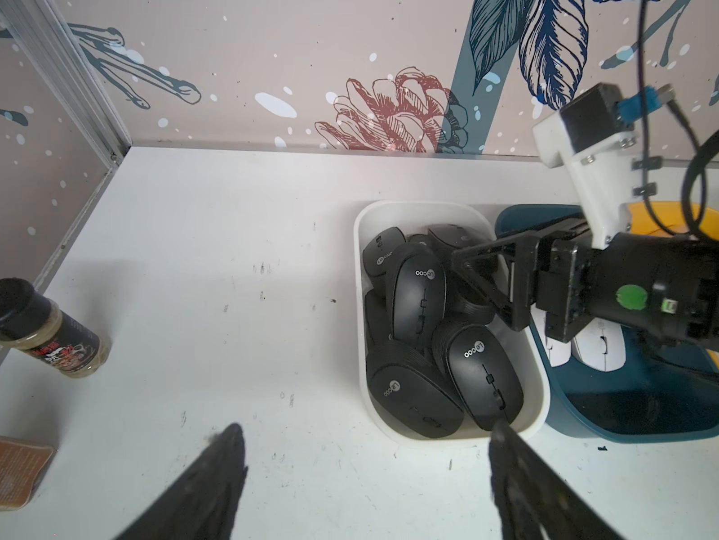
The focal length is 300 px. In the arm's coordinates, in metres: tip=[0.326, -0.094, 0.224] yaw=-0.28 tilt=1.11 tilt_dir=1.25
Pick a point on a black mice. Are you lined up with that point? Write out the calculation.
Black mice: pixel (470, 355)
Where the gripper would land if lowered vertically: (342, 480)
Offset right in the picture ≈ 0.106 m
Offset up in the picture ≈ 0.083 m
Picture right, in the arm's axes = (cos(yaw), sin(yaw)) = (cos(-0.28), sin(-0.28)) = (0.961, -0.276)
Picture up, in the arm's axes = (-sin(yaw), cos(yaw)) = (0.276, 0.961)
Move = offset right × picture right + offset up × picture up = 0.106 × (0.961, -0.276) + 0.083 × (0.276, 0.961) = (0.125, 0.051) m
Target = tip + move = (0.326, -0.094) + (0.125, 0.051) = (0.451, -0.043) m
Distance to move = √(0.125² + 0.051²) = 0.135 m
Lined up (within 0.02 m)? 0.135 ≥ 0.02, so no
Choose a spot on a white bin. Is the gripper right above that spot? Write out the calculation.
White bin: pixel (407, 214)
Where the gripper would land if lowered vertically: (342, 480)
Offset right in the picture ≈ 0.068 m
Offset up in the picture ≈ 0.256 m
Picture right, in the arm's axes = (cos(yaw), sin(yaw)) = (cos(-0.28), sin(-0.28)) = (0.961, -0.276)
Picture up, in the arm's axes = (-sin(yaw), cos(yaw)) = (0.276, 0.961)
Move = offset right × picture right + offset up × picture up = 0.068 × (0.961, -0.276) + 0.256 × (0.276, 0.961) = (0.136, 0.227) m
Target = tip + move = (0.326, -0.094) + (0.136, 0.227) = (0.462, 0.133) m
Distance to move = √(0.136² + 0.227²) = 0.265 m
Lined up (within 0.02 m)? 0.265 ≥ 0.02, so no
